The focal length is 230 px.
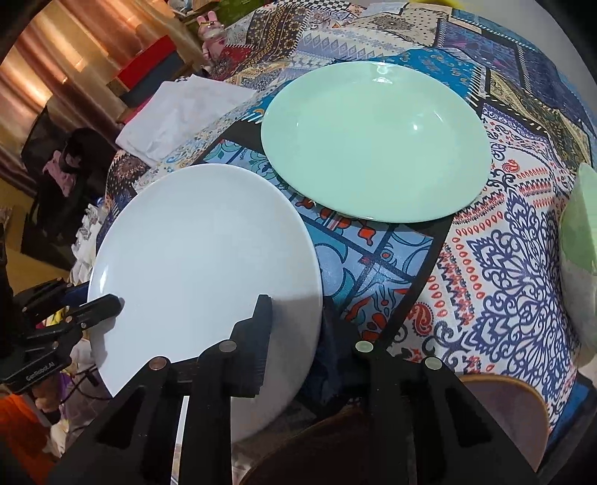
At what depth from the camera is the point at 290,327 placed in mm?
111

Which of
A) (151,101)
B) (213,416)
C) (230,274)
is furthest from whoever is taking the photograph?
(151,101)

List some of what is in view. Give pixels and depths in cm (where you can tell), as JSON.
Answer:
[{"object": "green bowl", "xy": [578, 231]}, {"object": "green plate", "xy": [377, 142], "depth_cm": 15.1}]

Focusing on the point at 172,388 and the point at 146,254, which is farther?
the point at 146,254

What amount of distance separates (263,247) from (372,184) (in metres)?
0.079

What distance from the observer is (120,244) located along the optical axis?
15.7cm

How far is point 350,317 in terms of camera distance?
0.379 feet

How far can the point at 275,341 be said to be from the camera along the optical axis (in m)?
0.111

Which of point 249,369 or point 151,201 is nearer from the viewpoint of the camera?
point 249,369

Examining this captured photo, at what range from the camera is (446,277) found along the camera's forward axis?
10.1 centimetres

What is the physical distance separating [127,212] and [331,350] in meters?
0.187

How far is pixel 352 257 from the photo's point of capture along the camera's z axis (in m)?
0.127

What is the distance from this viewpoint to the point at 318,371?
0.354 feet

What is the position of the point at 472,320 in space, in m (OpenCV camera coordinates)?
(0.090, 0.036, 0.085)

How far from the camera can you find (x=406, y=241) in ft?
0.398

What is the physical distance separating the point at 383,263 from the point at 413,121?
0.125 meters

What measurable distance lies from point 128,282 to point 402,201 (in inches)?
8.13

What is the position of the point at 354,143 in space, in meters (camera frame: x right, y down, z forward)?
(0.046, -0.078, 0.155)
